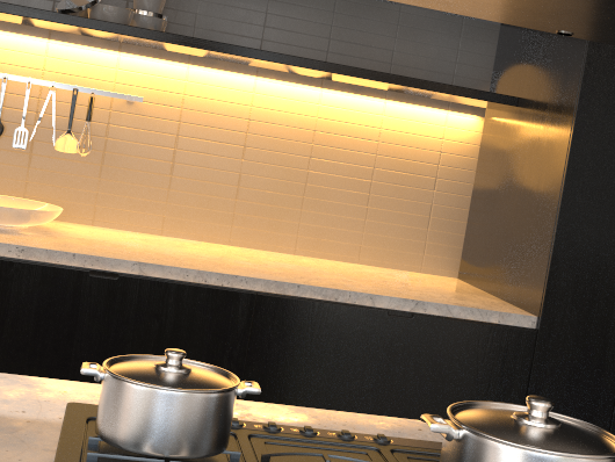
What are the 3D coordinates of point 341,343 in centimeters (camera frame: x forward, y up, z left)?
(380, -41, -13)

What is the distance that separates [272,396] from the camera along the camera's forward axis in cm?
378

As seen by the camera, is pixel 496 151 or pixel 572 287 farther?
pixel 496 151

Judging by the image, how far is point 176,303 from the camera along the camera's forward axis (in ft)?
12.1

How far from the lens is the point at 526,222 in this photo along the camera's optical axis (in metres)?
4.19

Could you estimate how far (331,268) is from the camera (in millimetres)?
4453

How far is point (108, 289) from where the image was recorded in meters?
3.64

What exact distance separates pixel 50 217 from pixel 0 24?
0.97 meters

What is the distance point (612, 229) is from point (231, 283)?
1473mm

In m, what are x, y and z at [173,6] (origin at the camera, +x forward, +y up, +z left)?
(4.56, 1.00, 0.60)

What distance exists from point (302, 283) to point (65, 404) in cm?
209

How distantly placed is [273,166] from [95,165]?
2.60 feet

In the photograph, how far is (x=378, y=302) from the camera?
3.84 meters

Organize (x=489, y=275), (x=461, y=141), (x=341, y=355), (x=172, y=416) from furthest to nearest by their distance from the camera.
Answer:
(x=461, y=141), (x=489, y=275), (x=341, y=355), (x=172, y=416)

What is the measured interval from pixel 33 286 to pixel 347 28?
1941 mm

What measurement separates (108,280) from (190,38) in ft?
3.71

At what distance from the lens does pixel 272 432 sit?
5.74 feet

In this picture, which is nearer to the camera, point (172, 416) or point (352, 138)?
point (172, 416)

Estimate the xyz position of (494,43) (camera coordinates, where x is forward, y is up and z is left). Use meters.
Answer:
(4.83, 0.89, -0.89)

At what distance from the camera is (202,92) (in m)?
4.62

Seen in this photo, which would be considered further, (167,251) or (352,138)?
(352,138)

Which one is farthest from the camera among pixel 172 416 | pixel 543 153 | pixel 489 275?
pixel 489 275

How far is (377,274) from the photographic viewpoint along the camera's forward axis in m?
4.52
